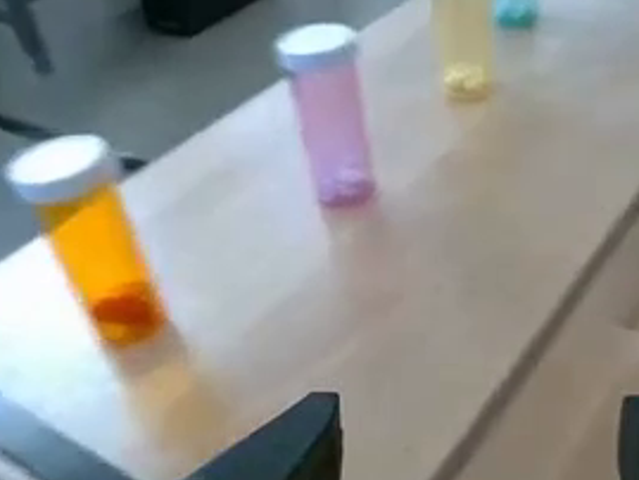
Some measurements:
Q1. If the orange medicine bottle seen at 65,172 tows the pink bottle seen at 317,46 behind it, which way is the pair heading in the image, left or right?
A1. left

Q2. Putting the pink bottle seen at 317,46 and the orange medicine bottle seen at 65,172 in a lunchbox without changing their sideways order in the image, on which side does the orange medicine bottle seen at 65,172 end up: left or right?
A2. left

